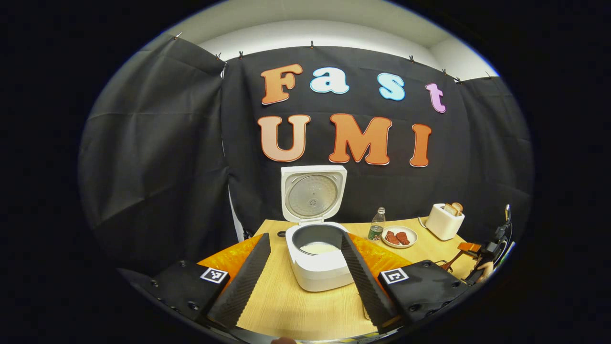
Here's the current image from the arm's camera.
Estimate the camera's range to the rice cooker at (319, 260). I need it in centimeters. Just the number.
32
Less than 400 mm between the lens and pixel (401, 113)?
No
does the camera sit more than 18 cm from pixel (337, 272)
Yes
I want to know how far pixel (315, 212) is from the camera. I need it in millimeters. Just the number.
570
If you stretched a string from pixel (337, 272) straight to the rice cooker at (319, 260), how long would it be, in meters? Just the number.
0.06
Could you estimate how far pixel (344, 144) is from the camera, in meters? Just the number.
0.81
